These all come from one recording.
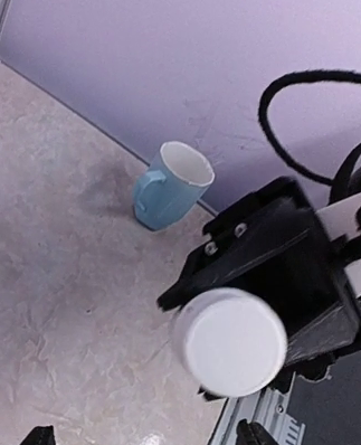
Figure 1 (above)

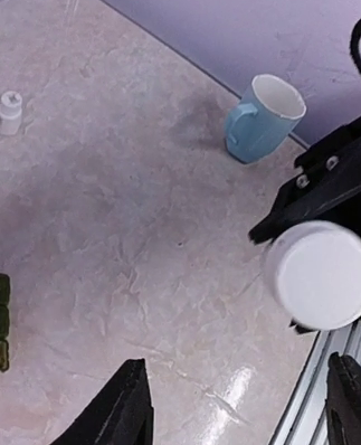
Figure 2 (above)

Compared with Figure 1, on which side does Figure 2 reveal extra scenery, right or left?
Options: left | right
left
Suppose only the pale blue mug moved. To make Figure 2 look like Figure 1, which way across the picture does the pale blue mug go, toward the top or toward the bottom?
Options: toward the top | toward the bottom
toward the bottom
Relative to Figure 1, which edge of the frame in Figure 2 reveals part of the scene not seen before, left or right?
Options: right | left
left
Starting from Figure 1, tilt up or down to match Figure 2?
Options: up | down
down
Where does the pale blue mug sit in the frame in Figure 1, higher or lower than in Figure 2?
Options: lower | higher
lower
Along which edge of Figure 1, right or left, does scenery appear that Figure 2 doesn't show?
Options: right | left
right
